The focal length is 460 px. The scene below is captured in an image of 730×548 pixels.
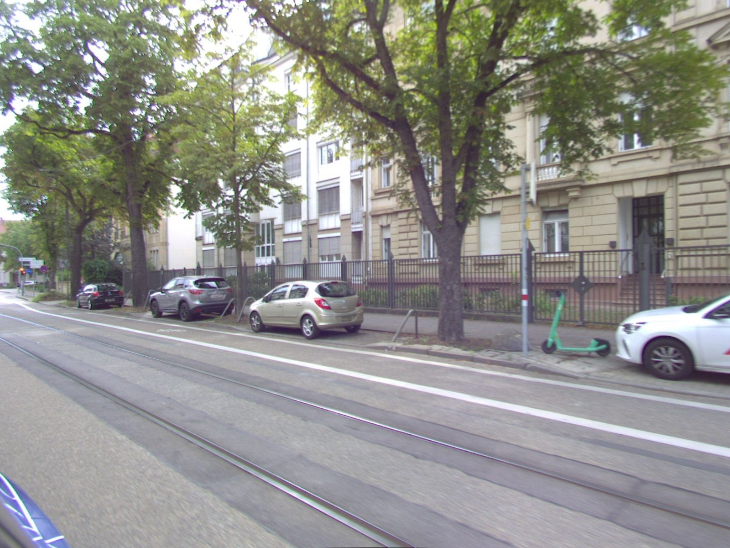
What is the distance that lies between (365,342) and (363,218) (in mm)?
15566

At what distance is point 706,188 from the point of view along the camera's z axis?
565 inches

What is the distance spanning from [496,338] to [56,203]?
112 ft

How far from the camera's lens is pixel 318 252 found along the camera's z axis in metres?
28.7

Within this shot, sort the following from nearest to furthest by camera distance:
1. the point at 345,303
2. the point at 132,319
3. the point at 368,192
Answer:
the point at 345,303 < the point at 132,319 < the point at 368,192

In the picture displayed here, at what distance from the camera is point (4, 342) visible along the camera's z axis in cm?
1172

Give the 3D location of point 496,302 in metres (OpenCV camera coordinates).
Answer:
(4.00, 0.85, 13.68)

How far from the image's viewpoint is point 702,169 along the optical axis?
14453mm

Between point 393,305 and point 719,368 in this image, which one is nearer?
point 719,368

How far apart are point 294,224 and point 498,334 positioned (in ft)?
71.4

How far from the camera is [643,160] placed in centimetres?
1585

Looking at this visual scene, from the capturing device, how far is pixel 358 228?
1026 inches

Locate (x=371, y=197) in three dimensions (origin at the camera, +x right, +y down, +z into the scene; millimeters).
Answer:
(366, -4148, 25309)

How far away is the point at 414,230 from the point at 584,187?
8334 mm

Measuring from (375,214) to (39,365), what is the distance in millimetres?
18477

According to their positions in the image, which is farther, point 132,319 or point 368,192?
point 368,192

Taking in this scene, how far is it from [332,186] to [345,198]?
1.43 meters

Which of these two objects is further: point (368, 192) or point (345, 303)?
point (368, 192)

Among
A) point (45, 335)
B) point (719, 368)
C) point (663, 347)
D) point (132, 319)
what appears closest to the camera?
point (719, 368)

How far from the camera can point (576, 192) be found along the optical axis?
17.2 metres

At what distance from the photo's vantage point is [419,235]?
75.0 feet

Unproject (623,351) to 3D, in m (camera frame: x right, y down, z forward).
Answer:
(4.33, 1.26, 7.49)

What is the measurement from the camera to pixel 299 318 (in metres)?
11.9
